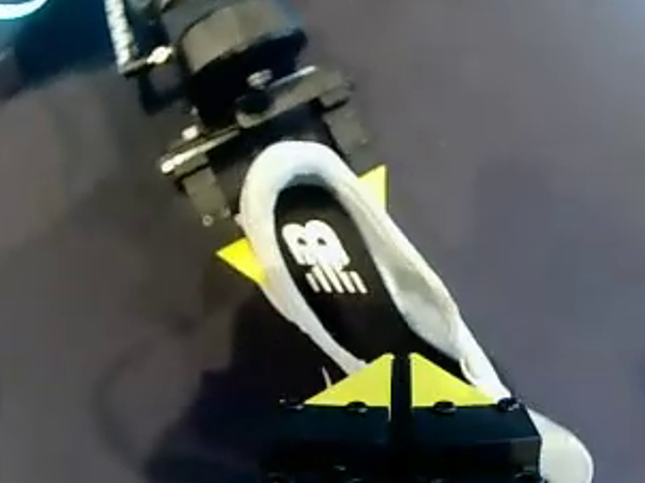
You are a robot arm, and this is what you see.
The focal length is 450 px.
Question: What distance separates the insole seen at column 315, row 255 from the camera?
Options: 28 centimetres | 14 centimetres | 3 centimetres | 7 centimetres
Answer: 28 centimetres

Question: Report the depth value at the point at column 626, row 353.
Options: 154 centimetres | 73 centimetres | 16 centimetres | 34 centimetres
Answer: 34 centimetres

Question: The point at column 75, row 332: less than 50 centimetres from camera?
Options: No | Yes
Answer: Yes

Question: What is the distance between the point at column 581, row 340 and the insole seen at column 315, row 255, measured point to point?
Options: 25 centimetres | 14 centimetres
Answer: 25 centimetres

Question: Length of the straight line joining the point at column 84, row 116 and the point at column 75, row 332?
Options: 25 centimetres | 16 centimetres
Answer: 16 centimetres

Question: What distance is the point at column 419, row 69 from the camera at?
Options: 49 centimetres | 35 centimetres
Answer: 35 centimetres

